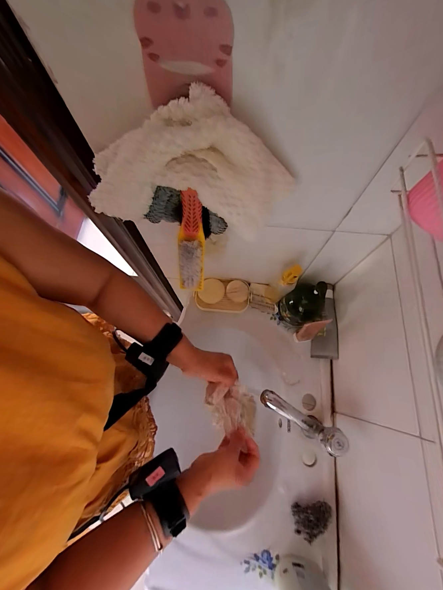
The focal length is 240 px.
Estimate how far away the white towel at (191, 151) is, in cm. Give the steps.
Edge pixels: (96, 212), (218, 95)
Real span ≈ 17.3 cm
Span in pixels = √((218 − 96)² + (212 − 95)²) = 169 px
Depth = focal length × real span / span in pixels = 240 × 17.3 / 169 = 24.6 cm
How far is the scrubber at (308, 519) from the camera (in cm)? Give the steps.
Edge pixels: (310, 502), (310, 544)
Real span ≈ 7.8 cm
Span in pixels = 544 − 502 = 42 px
Depth = focal length × real span / span in pixels = 240 × 7.8 / 42 = 44.6 cm
